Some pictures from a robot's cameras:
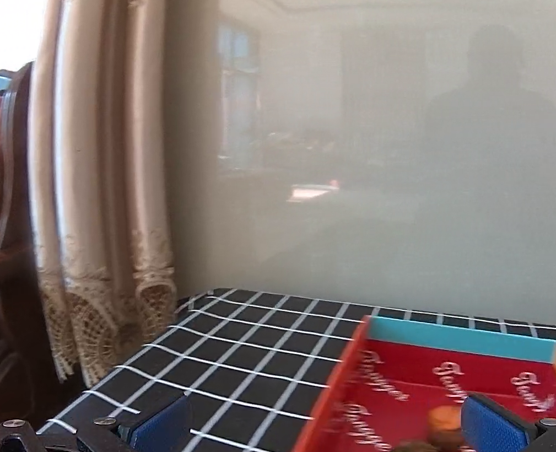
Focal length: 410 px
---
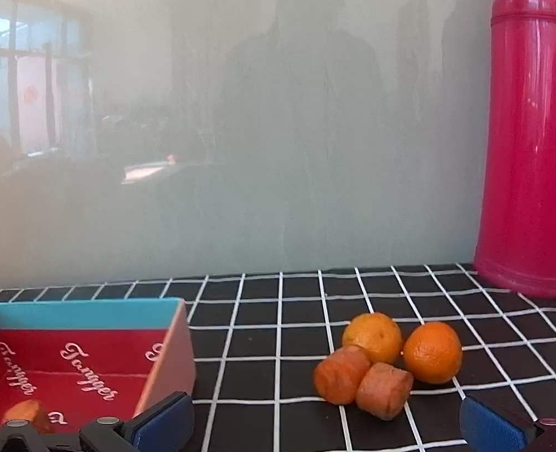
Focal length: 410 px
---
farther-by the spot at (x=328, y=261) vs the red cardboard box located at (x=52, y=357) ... 21 cm.
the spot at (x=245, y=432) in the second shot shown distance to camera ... 21 cm.
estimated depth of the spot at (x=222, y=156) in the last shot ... 44 cm.
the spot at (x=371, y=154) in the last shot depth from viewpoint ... 43 cm.
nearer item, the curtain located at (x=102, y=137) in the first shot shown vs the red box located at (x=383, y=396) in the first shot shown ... The red box.
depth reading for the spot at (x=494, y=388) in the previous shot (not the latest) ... 29 cm.
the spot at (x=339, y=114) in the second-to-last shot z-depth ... 52 cm.
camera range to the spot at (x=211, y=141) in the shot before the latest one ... 59 cm.
